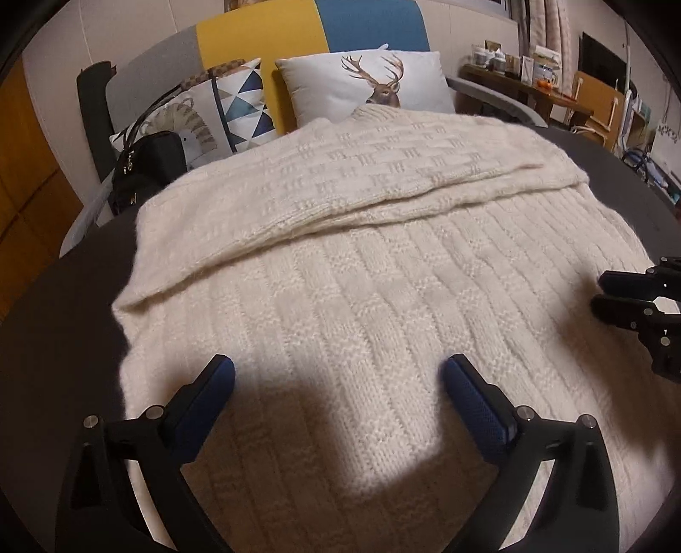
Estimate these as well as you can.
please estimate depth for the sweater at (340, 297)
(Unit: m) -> 0.139 meters
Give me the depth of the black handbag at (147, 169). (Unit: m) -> 0.471 meters
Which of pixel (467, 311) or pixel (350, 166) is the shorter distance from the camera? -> pixel (467, 311)
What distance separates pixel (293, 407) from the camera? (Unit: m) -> 0.104 meters
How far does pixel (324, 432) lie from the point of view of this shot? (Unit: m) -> 0.097 meters
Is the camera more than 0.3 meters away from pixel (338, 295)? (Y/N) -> N
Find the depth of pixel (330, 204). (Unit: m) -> 0.153 meters
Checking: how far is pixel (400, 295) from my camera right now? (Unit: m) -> 0.136 meters
